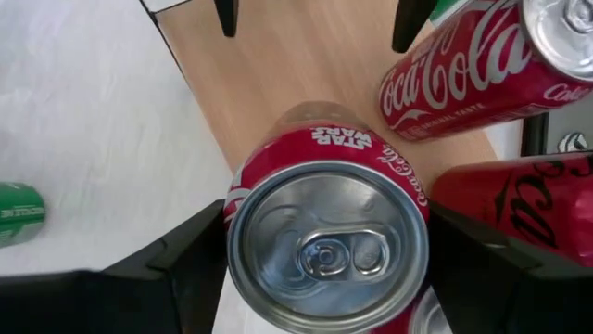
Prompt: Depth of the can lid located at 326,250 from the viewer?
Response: Approximately 8.2 centimeters

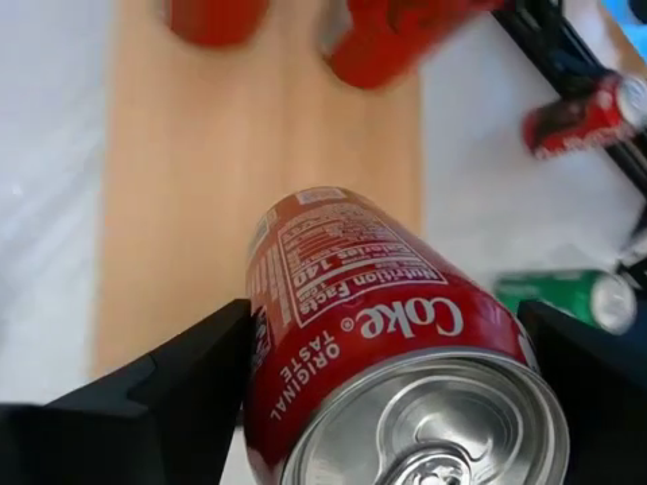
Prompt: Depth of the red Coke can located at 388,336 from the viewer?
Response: Approximately 7.2 centimeters

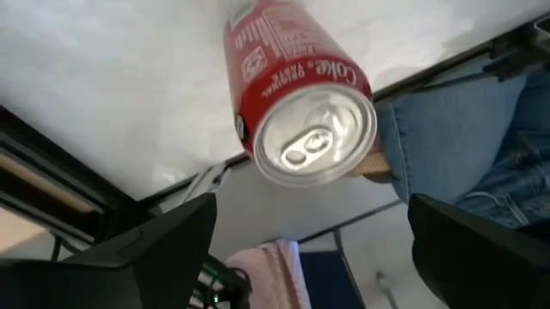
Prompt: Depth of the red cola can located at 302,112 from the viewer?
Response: Approximately 11.1 centimeters

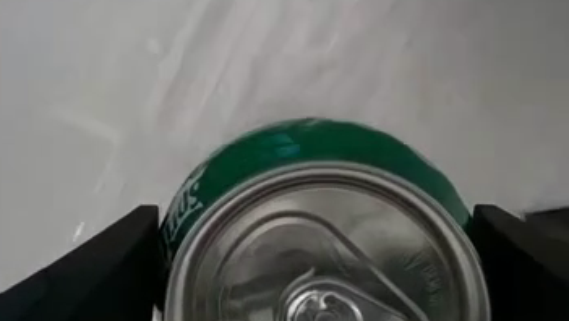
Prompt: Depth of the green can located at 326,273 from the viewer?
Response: Approximately 8.7 centimeters

